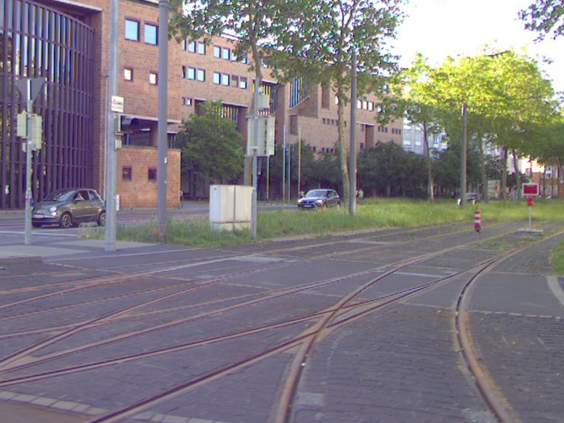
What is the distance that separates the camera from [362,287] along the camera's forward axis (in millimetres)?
9751

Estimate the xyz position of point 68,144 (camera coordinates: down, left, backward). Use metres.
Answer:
(-4.03, 13.36, -42.21)

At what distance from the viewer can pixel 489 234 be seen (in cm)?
2034

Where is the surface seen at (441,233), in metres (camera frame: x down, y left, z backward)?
(0.57, -4.18, -20.24)

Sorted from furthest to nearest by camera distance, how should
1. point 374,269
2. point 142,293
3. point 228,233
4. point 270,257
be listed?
1. point 228,233
2. point 270,257
3. point 374,269
4. point 142,293

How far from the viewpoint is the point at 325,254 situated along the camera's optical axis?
1379 cm

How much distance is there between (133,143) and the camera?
47818 millimetres

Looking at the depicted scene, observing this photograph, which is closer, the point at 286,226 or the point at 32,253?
the point at 32,253

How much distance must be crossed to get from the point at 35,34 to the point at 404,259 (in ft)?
104

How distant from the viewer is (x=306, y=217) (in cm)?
2501

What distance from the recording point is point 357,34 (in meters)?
37.5

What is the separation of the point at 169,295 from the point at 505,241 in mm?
11692

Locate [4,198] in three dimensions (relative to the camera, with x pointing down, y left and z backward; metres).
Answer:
(-0.65, 15.24, -36.54)

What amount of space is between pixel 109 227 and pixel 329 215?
34.5 feet

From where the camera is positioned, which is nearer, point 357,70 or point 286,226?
point 286,226

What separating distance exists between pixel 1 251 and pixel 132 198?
3584 cm

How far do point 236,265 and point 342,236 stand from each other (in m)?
6.99

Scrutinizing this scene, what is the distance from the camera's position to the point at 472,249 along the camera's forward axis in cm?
1577

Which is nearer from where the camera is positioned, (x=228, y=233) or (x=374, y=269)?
(x=374, y=269)

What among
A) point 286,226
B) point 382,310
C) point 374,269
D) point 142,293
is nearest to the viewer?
point 382,310

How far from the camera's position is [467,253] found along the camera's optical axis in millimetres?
14925

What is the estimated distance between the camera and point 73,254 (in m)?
12.5

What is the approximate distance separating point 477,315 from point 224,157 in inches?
2273
